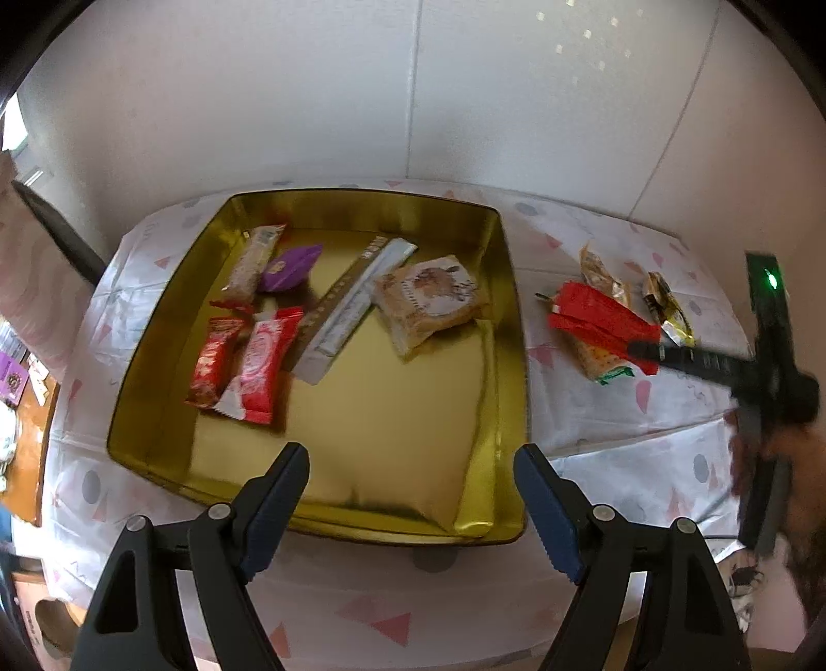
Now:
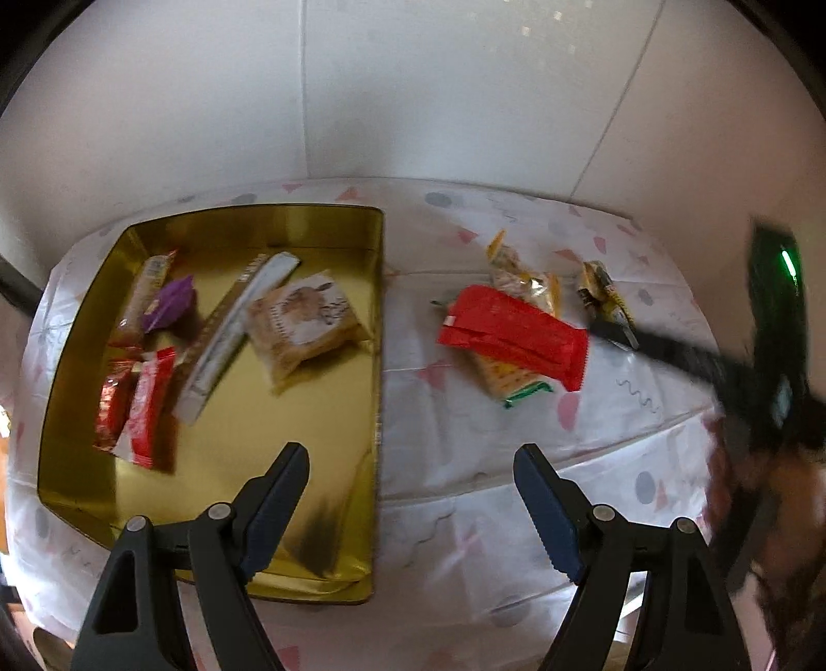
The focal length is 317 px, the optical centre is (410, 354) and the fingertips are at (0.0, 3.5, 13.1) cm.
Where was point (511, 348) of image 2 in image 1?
[605, 335]
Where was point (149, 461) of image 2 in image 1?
[266, 416]
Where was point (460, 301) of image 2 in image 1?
[563, 293]
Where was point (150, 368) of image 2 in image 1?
[270, 326]
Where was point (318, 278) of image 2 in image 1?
[445, 261]
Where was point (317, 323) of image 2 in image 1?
[451, 299]
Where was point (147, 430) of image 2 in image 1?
[268, 385]
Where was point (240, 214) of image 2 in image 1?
[360, 197]
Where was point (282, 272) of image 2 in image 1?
[402, 254]
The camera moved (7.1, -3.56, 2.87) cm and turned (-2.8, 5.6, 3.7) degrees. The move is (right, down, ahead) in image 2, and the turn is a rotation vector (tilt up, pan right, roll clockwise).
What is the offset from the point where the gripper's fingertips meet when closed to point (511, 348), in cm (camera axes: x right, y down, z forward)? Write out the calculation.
Match in image 1: (605, 335)
Lens distortion: too large to triangulate
Depth ≈ 22.4 cm
Right of the camera ≈ 7.4 cm
Down from the camera ≈ -0.5 cm
From the fingertips = (right, down, depth) − fingertips = (7.4, -0.5, 22.4) − (0.0, 3.5, 13.1) = (7.4, -4.0, 9.3) cm
Would closing now pinch that exact spot? no
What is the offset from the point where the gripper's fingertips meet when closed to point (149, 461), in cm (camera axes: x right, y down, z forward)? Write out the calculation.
Match in image 1: (266, 416)
Lens distortion: too large to triangulate
Depth ≈ 15.5 cm
Right of the camera ≈ -18.2 cm
Down from the camera ≈ 7.5 cm
From the fingertips = (right, down, depth) − fingertips = (-18.2, 7.5, 15.5) − (0.0, 3.5, 13.1) = (-18.2, 4.0, 2.4) cm
Would closing now pinch that exact spot? no
